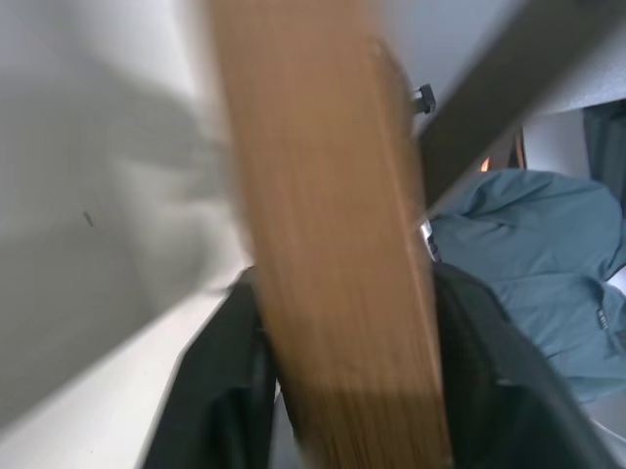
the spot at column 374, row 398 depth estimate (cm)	6.3
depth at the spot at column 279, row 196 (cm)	6.3
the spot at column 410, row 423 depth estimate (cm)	6.3
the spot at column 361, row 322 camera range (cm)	6.2
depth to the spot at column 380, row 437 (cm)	6.4
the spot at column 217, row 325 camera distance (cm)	6.9
